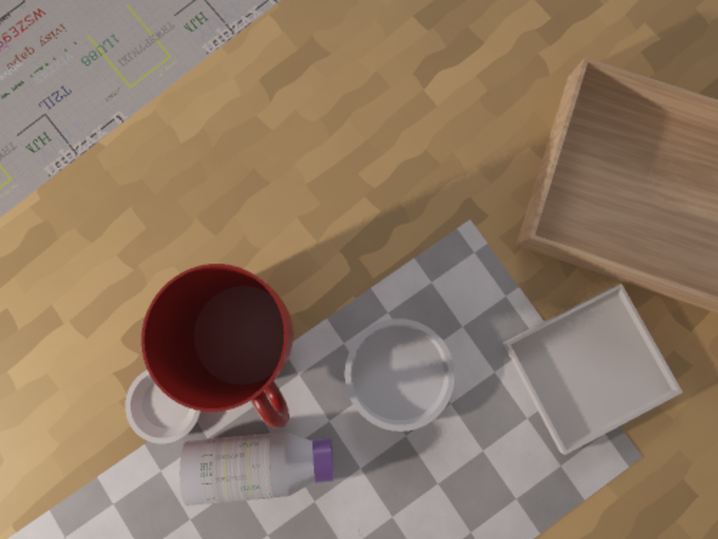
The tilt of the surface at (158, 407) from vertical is 90 deg.
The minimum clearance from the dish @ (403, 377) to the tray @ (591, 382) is 1.7 inches.
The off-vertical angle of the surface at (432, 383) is 90 deg.
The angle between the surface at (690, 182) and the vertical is 90 deg.
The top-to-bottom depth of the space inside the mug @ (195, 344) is 4.2 inches.
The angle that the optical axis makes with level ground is 85 deg.
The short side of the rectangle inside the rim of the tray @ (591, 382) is 3.4 inches.
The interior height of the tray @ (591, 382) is 0.4 inches.
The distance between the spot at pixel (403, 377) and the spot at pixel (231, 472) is 5.7 inches.
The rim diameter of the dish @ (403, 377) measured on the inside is 2.9 inches.
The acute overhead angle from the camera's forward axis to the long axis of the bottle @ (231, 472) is 80 deg.
